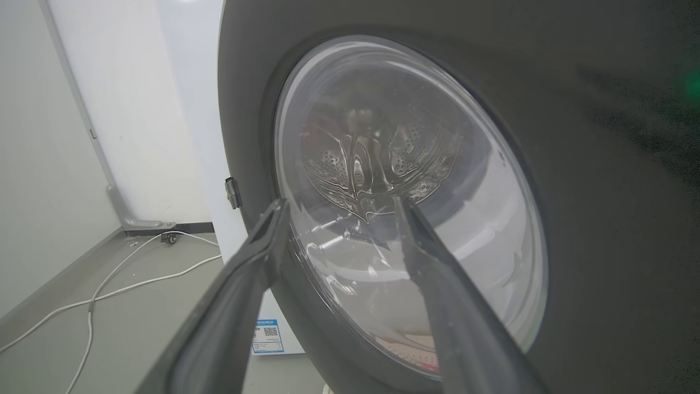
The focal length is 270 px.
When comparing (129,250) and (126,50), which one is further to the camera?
(129,250)

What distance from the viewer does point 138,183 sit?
105.3 centimetres

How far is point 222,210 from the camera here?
0.45 metres

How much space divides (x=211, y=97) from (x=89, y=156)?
957mm

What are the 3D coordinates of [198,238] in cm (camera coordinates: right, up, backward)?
(-63.9, -20.4, -113.2)

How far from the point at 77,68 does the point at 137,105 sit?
0.22 m

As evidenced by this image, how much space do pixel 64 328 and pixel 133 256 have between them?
340 mm

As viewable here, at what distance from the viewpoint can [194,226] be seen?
115.2 cm

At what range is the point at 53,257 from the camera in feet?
2.70

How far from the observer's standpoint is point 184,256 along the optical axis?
102.6 centimetres

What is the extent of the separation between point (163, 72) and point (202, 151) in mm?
700

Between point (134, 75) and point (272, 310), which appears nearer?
point (272, 310)

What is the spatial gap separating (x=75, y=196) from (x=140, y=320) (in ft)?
1.72

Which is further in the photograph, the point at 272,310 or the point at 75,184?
the point at 75,184

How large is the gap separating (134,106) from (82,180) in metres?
0.33

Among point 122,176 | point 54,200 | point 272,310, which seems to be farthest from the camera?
point 122,176

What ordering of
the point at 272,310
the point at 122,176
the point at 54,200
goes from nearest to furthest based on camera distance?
the point at 272,310 → the point at 54,200 → the point at 122,176

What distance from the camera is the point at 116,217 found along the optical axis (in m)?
1.08

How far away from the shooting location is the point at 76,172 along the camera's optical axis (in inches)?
35.57

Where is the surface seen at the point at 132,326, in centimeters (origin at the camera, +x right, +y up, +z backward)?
(-61.9, -38.9, -73.9)

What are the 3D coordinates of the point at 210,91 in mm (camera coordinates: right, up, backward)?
(-194, 140, -371)

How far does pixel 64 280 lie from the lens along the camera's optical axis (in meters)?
0.86

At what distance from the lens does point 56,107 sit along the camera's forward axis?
2.693ft
